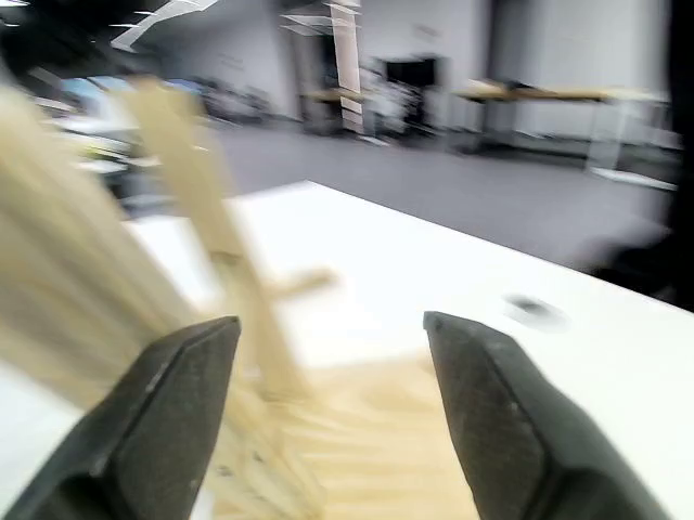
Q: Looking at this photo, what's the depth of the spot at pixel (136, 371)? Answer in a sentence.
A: Relative to the camera, the spot at pixel (136, 371) sits at a depth of 6.4 cm.
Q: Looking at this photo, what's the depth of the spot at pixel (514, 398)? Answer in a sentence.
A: Relative to the camera, the spot at pixel (514, 398) sits at a depth of 5.9 cm.
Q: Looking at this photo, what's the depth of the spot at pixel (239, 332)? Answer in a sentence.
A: Relative to the camera, the spot at pixel (239, 332) sits at a depth of 9.3 cm.
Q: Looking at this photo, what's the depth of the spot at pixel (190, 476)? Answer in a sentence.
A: Relative to the camera, the spot at pixel (190, 476) sits at a depth of 7.0 cm.
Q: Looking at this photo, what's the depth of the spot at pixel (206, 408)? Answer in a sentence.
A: Relative to the camera, the spot at pixel (206, 408) sits at a depth of 7.8 cm.
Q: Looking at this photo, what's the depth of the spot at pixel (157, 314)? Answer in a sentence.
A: Relative to the camera, the spot at pixel (157, 314) sits at a depth of 8.6 cm.
